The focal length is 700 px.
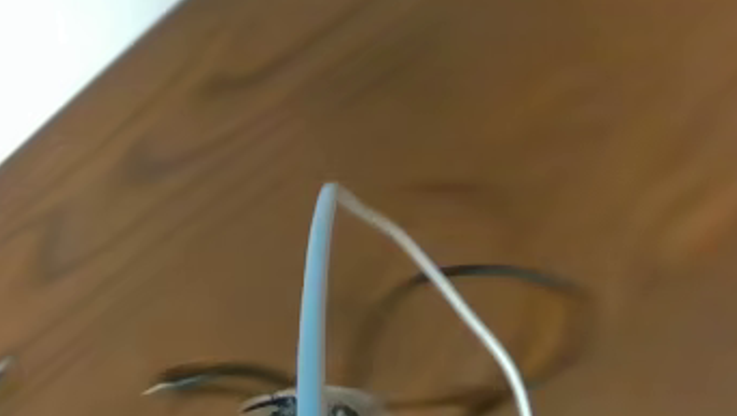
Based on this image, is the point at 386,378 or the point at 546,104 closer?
the point at 386,378

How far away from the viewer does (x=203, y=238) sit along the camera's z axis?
44.1 centimetres

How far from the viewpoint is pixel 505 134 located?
1.402 feet

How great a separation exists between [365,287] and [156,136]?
0.595ft

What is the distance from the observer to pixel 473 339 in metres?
0.394

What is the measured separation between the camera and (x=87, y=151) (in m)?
0.476

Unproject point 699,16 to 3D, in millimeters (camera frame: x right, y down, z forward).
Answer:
(191, -112, 430)

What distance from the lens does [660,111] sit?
0.416 meters

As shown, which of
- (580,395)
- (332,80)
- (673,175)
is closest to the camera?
(580,395)

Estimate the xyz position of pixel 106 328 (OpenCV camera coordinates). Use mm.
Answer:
(-169, 78, 434)

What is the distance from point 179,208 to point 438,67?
0.189 meters

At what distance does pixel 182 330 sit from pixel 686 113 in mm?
321

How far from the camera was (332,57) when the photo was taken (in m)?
0.464

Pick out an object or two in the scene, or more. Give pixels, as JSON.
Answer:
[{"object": "white cable", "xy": [315, 313]}]

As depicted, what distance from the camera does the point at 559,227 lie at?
0.406 meters

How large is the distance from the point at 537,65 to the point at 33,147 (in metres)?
0.349

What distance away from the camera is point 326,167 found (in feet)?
1.447

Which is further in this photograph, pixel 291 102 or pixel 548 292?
pixel 291 102
